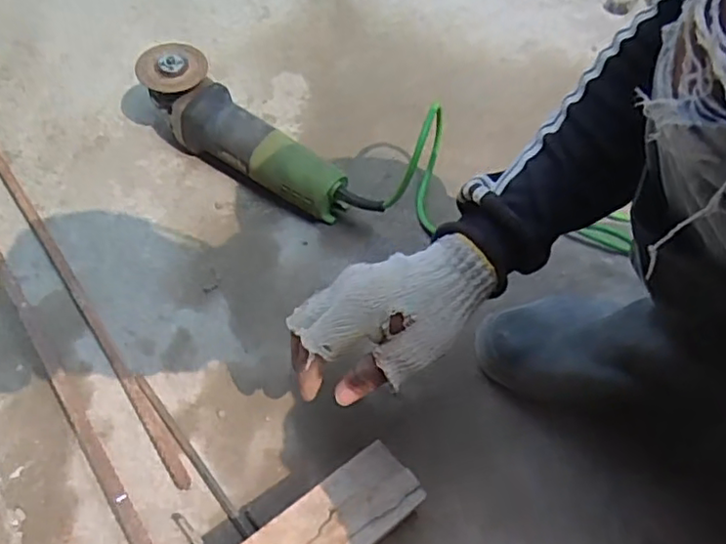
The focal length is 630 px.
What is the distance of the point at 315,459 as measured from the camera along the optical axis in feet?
1.80

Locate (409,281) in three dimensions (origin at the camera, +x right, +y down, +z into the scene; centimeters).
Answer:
(3.1, 0.8, 44.7)

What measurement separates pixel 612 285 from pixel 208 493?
48.3cm

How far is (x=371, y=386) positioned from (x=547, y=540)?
0.737 ft

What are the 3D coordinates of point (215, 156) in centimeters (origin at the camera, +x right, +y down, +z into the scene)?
(-18.8, -14.4, 77.7)

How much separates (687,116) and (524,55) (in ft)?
2.52

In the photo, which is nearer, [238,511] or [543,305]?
[238,511]

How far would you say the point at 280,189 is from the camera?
2.427 ft

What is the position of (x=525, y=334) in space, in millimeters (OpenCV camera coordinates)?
(149, 60, 613)

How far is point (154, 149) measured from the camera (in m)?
0.80

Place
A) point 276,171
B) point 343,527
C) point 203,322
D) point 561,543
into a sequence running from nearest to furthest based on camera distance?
point 343,527 → point 561,543 → point 203,322 → point 276,171

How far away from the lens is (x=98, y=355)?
590 millimetres

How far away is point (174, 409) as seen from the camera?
1.843ft

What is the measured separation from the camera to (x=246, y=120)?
0.76 metres

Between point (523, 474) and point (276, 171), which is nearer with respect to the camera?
point (523, 474)

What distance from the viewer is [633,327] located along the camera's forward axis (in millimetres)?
594

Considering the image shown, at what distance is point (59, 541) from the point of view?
18.66 inches

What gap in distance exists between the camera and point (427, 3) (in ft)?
3.40

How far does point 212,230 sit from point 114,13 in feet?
1.53

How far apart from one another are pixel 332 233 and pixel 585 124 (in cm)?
34.5

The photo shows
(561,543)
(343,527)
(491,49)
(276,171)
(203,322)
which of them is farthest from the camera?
(491,49)

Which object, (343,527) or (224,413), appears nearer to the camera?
(343,527)

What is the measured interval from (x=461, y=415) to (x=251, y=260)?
28.0cm
